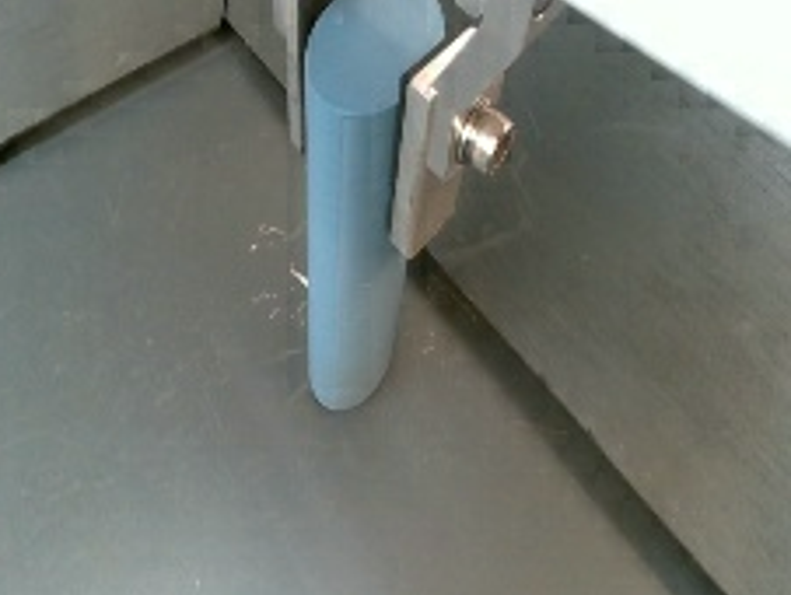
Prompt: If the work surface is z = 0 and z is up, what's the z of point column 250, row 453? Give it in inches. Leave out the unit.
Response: 0.0

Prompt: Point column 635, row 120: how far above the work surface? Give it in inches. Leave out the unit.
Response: 2.3

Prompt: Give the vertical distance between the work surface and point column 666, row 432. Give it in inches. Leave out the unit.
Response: 0.9

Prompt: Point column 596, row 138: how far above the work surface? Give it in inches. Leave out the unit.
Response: 2.1

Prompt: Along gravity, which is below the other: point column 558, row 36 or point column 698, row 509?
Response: point column 698, row 509

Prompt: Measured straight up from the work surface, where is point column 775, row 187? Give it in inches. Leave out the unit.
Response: 2.5

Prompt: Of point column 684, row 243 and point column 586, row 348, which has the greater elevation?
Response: point column 684, row 243

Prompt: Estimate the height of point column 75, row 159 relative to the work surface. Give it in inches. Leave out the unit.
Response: 0.0

